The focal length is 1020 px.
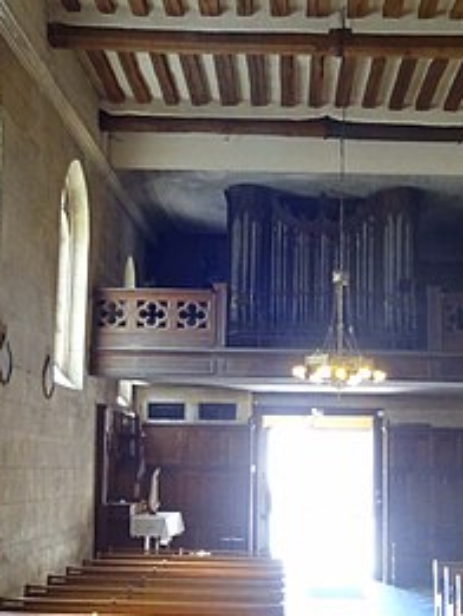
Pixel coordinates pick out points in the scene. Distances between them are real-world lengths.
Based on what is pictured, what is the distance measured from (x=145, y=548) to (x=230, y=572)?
3.66 m

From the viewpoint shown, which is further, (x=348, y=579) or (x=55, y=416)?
(x=348, y=579)

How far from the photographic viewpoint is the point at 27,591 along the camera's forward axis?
28.7 feet

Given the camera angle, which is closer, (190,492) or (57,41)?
(57,41)

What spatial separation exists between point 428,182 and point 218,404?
15.6ft

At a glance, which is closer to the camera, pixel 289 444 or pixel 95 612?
pixel 95 612

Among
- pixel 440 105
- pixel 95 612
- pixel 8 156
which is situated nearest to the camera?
pixel 95 612

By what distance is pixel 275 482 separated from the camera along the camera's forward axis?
17.6 m

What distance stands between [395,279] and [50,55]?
257 inches

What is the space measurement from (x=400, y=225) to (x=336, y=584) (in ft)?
17.9

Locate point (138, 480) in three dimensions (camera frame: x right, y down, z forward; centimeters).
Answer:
(-136, 253, 1497)

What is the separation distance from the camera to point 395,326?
562 inches

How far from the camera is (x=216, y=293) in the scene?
12.2 meters

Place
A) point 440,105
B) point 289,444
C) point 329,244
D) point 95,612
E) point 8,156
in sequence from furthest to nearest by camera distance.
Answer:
point 289,444 > point 329,244 > point 440,105 > point 8,156 > point 95,612

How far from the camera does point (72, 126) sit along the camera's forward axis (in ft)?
36.5

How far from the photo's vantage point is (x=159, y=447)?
15944mm

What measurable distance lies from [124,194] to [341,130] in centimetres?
348

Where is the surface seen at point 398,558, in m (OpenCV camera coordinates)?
(2.56, 3.84, 15.54)

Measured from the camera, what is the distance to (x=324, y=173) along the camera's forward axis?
13519 mm

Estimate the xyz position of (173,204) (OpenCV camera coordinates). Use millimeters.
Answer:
(-940, -1700, 16682)

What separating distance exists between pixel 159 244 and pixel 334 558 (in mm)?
6712

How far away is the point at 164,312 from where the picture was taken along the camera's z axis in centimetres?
1249

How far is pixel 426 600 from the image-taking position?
1351 cm
